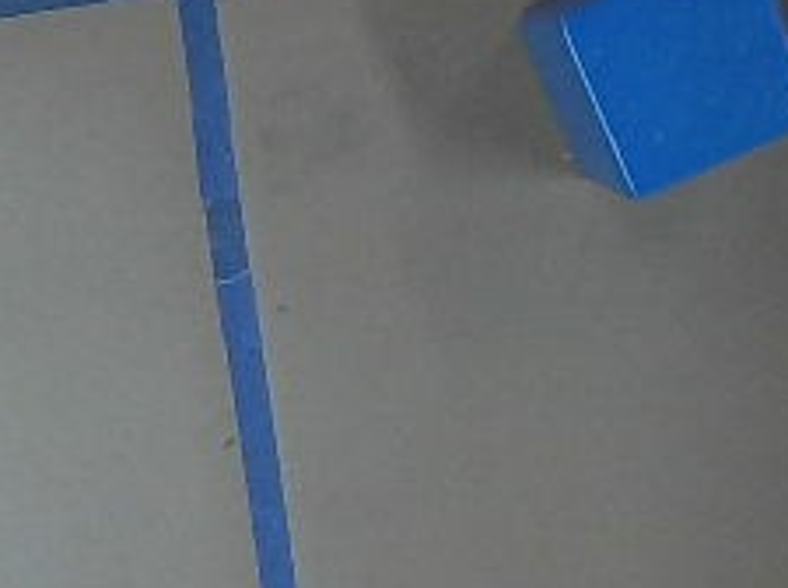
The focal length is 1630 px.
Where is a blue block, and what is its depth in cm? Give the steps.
Position in the image: (670, 68)
Opposite edges: (557, 116), (783, 21)
Size in pixels = √((783 − 557)² + (116 − 21)²) = 245 px
Physical size ≈ 6.0 cm
Depth = focal length × physical size / size in pixels = 1630 × 6.0 / 245 = 39.9 cm
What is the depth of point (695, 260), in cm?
44.9
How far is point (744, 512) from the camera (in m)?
0.462
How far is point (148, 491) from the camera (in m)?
0.460
